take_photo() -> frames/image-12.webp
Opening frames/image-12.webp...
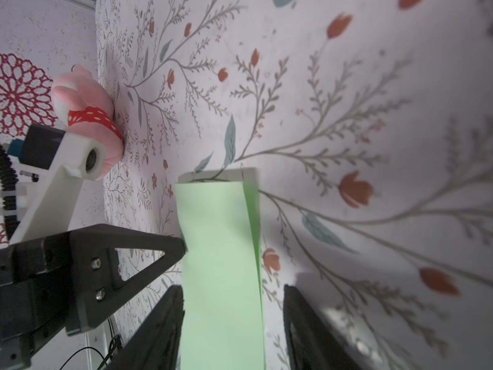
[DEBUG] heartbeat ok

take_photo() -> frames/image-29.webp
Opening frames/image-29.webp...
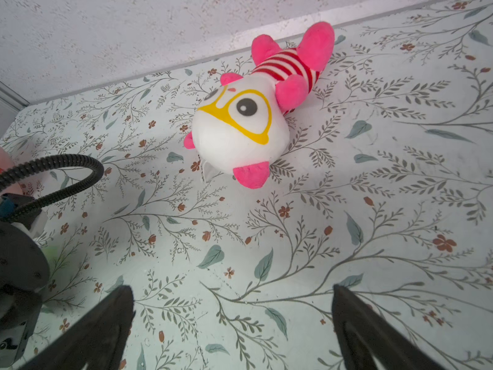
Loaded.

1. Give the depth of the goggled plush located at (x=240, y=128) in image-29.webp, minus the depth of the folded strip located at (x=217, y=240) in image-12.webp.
6.3 centimetres
